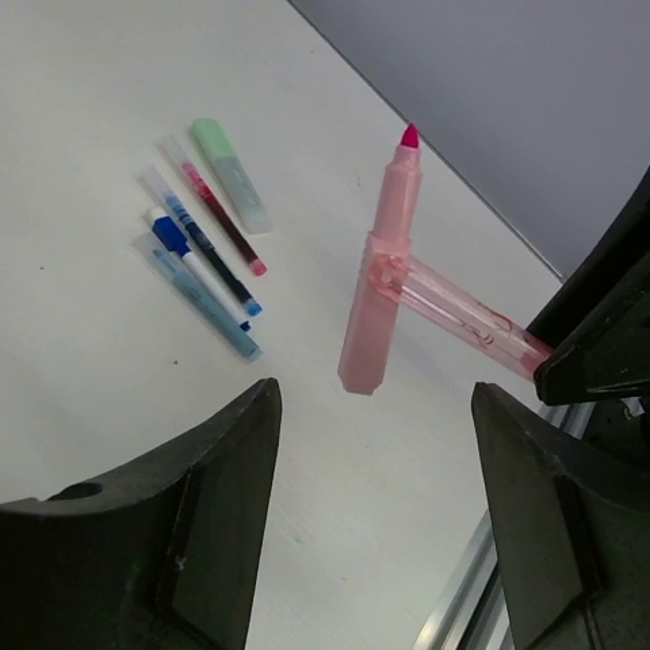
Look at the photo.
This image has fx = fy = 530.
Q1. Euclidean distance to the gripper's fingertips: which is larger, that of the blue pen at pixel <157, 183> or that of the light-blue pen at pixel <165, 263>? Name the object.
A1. blue pen

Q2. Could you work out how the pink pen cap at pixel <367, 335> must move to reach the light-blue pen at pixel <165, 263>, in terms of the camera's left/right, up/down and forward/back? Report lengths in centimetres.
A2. left by 15.1, up by 4.8, forward by 22.1

